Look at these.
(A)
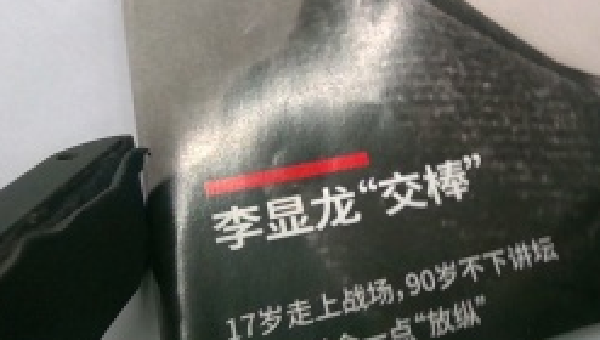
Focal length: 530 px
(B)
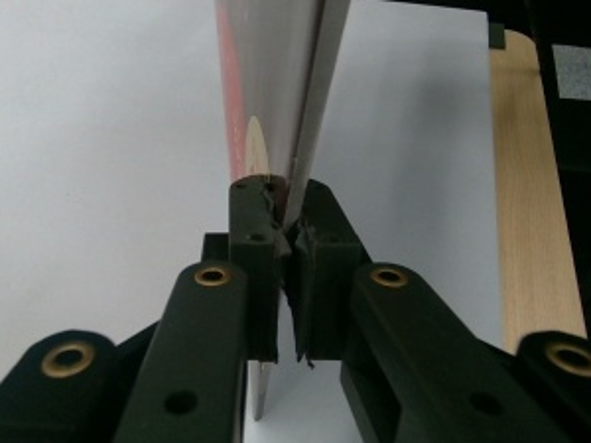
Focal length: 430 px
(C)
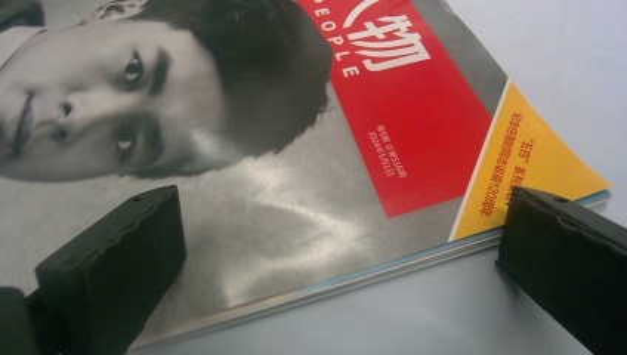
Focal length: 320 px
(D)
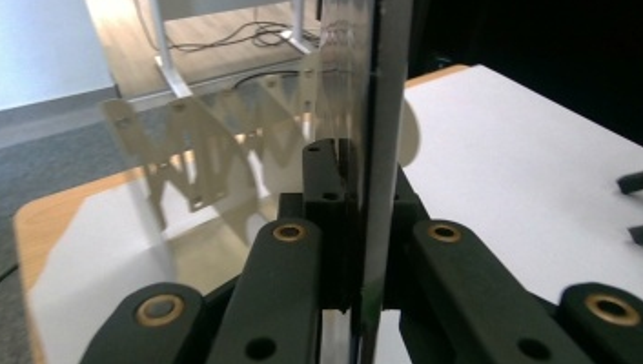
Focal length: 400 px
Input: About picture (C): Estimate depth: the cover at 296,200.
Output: 9.5 centimetres
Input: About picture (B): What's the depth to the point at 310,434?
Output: 18.7 centimetres
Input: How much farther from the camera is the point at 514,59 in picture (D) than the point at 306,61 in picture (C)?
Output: 141.5 centimetres
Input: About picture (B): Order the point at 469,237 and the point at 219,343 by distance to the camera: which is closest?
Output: The point at 219,343
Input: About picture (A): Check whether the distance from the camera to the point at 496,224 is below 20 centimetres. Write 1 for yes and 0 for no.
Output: 1
